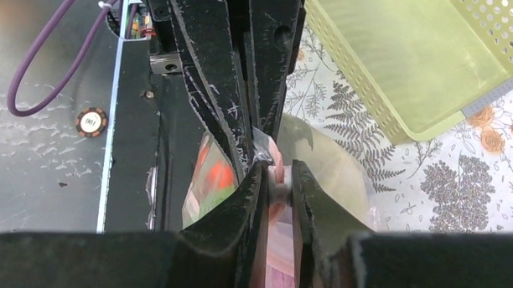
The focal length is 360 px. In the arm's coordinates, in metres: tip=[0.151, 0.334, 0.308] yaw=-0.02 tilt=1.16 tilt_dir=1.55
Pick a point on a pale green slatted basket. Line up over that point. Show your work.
Pale green slatted basket: at (435, 40)
Spot straight below the gripper: (287, 209)
Error right in the image: about 0.206 m
Error up in the image: about 0.224 m
Image right, in the arm's axes = (cos(yaw), sin(yaw)) = (cos(-0.02), sin(-0.02)) = (1.000, -0.020)
Image up, in the arm's axes = (-sin(yaw), cos(yaw)) = (0.020, 1.000)
Move = error right * image right + error up * image up = 0.206 * (1.000, -0.020) + 0.224 * (0.020, 1.000) = (0.210, 0.220) m
Goal = tip + move = (0.151, 0.334) + (0.210, 0.220) = (0.361, 0.554) m
Distance to move = sqrt(0.210^2 + 0.220^2) = 0.304 m
Lined up already (within 0.02 m)? 0.304 >= 0.02, so no
